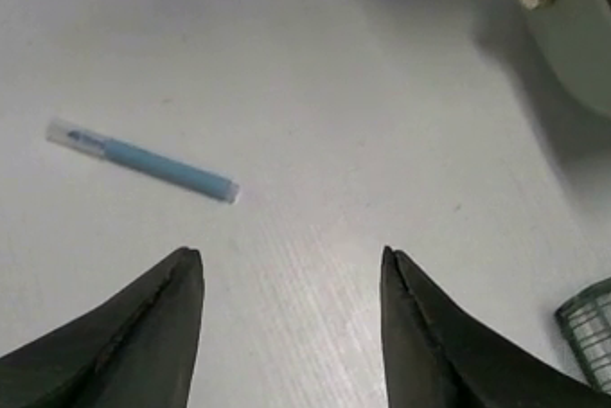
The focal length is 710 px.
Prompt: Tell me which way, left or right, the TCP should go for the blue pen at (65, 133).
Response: left

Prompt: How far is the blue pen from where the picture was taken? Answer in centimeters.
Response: 42.0 centimetres

